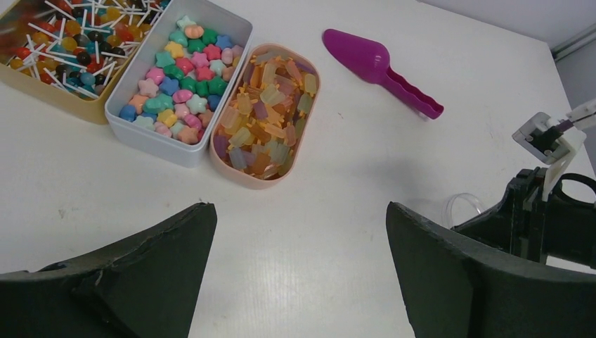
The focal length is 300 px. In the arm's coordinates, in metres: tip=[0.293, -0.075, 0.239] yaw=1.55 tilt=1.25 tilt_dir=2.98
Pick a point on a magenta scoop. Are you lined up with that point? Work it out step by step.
Magenta scoop: pixel (358, 52)
Where the gripper would land, going straight down: (231, 253)
Gap right in the picture ~ 0.164 m
Gap up in the picture ~ 0.307 m
Picture right, in the arm's axes = (cos(yaw), sin(yaw)) = (cos(1.55), sin(1.55)) = (0.021, 1.000)
Picture up, in the arm's axes = (-sin(yaw), cos(yaw)) = (-1.000, 0.021)
Move = gap right * picture right + gap up * picture up = 0.164 * (0.021, 1.000) + 0.307 * (-1.000, 0.021) = (-0.304, 0.170) m
Target = tip + move = (0.293, -0.075) + (-0.304, 0.170) = (-0.011, 0.095) m
Distance to move = sqrt((-0.304)**2 + 0.170**2) = 0.348 m
Lined up (within 0.02 m)? 0.348 >= 0.02, so no
